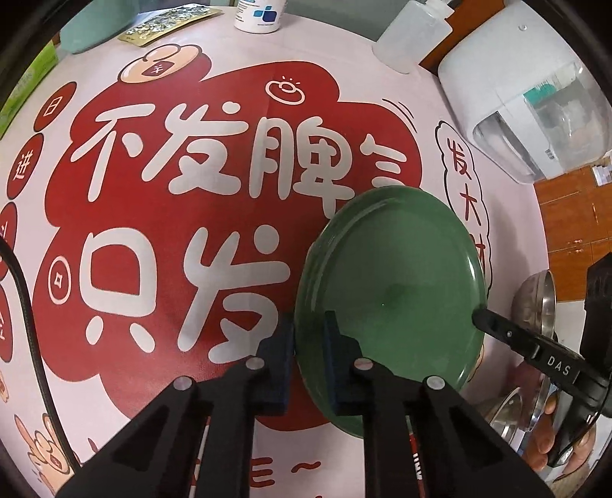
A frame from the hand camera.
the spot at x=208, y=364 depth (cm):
11
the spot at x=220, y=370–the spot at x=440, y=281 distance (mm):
166
